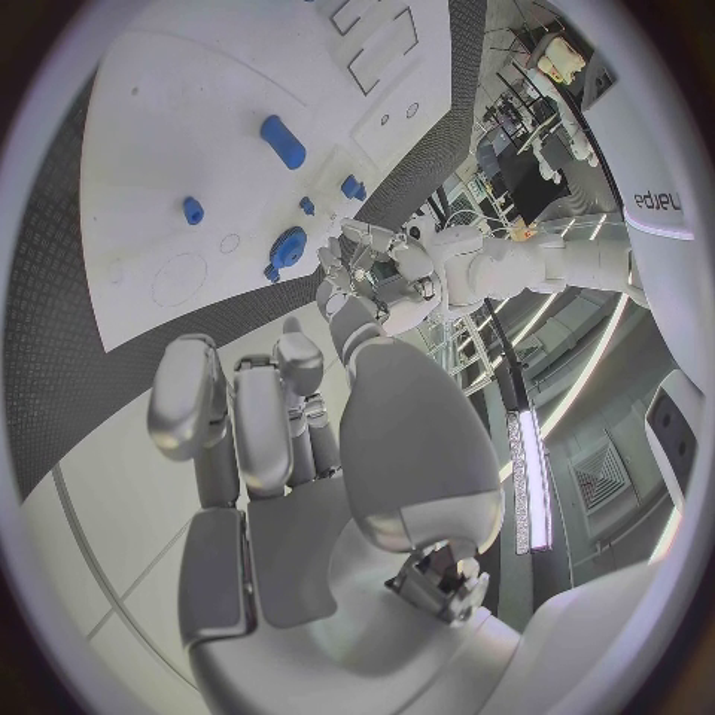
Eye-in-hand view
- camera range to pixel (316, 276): 48.6 centimeters.
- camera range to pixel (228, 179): 12.1 centimeters.
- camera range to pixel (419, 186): 44.6 centimeters.
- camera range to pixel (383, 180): 31.3 centimeters.
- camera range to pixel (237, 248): 19.9 centimeters.
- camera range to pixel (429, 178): 43.6 centimeters.
